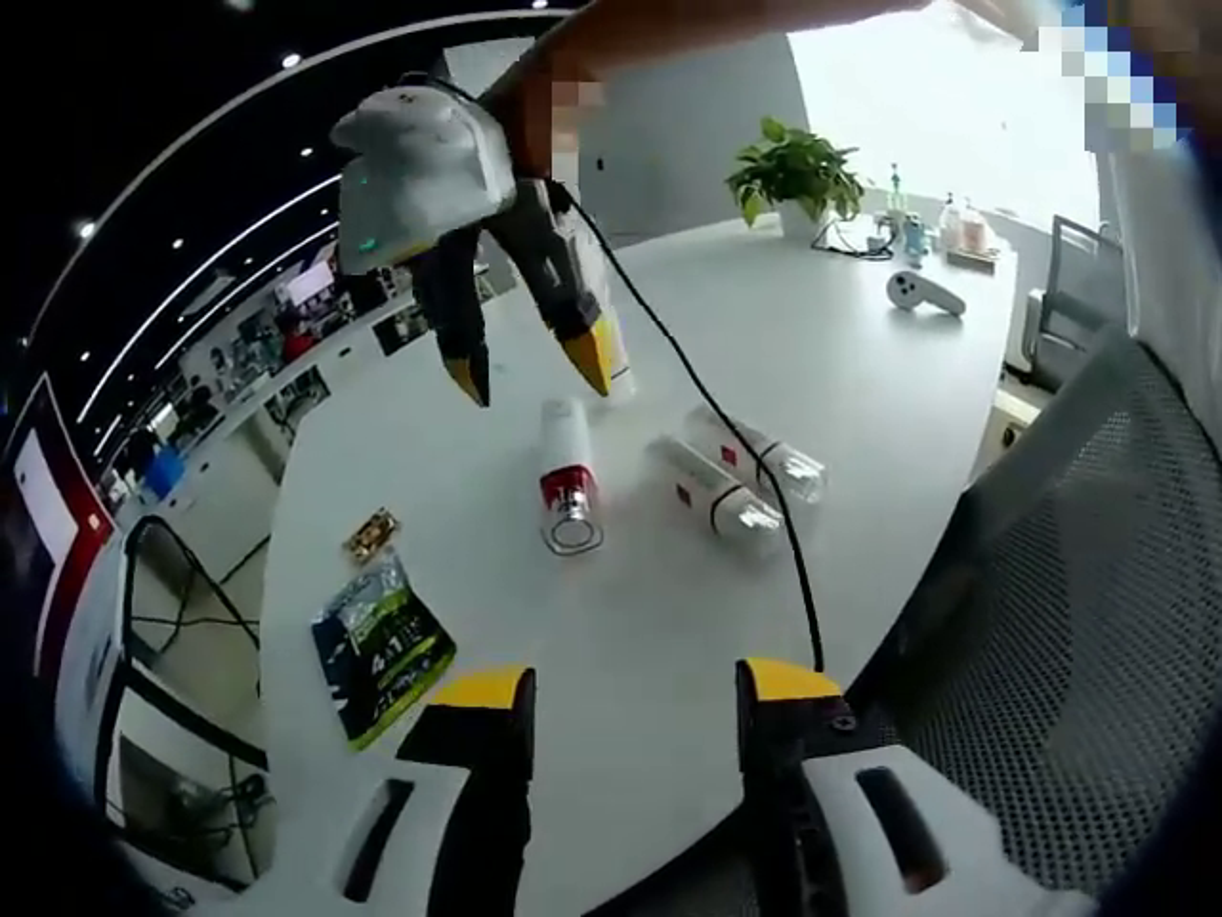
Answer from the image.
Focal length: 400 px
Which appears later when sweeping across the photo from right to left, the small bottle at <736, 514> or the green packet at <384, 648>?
the green packet
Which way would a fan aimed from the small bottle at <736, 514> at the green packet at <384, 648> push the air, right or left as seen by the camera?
left
